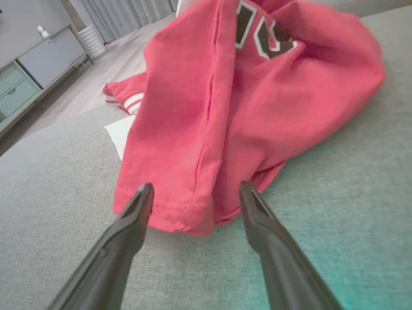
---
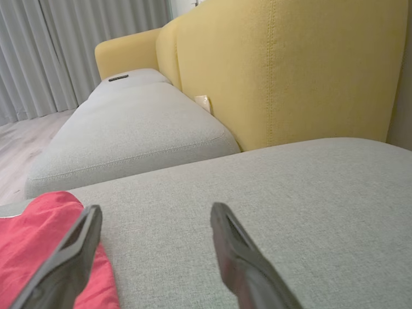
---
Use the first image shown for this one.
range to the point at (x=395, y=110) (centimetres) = 13.7
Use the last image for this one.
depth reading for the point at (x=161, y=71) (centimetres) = 247.3
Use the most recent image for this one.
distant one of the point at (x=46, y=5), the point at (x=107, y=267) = point at (x=46, y=5)
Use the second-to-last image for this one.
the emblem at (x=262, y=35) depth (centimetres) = 16.6
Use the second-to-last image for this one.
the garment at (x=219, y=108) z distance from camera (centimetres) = 11.8
